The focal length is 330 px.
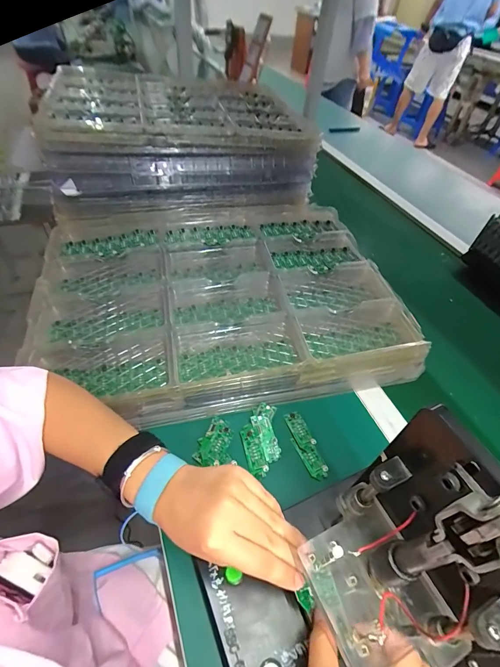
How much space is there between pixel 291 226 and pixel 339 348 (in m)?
0.298

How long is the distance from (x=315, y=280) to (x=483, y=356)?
51.0 centimetres

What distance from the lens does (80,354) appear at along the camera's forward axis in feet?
1.472

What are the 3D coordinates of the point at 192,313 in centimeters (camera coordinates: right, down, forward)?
(-8.6, -2.9, 49.7)

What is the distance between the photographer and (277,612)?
0.275 meters

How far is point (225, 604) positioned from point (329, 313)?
14.78 inches

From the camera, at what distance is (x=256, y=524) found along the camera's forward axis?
252 millimetres

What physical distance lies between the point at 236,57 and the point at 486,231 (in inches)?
40.98

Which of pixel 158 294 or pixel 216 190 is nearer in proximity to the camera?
pixel 158 294

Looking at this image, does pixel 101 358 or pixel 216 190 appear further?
pixel 216 190

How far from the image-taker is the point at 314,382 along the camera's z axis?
1.460 ft

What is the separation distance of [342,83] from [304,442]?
246.6 cm

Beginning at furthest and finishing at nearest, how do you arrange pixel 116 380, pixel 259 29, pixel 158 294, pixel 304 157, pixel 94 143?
pixel 259 29, pixel 304 157, pixel 94 143, pixel 158 294, pixel 116 380

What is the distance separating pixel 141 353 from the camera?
0.455 metres

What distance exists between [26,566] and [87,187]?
62.9 centimetres

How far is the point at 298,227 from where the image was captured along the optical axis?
0.660 meters

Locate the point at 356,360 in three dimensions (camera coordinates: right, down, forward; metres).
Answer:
(0.144, 0.037, 0.450)

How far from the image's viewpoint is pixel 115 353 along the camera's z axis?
0.453 m

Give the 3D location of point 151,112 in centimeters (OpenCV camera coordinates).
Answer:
(-20.4, -45.7, 68.8)

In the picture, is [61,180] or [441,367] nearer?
[61,180]

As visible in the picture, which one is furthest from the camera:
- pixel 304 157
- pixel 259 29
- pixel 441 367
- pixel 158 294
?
pixel 259 29

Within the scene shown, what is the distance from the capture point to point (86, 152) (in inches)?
24.98

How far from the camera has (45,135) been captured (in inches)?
24.10
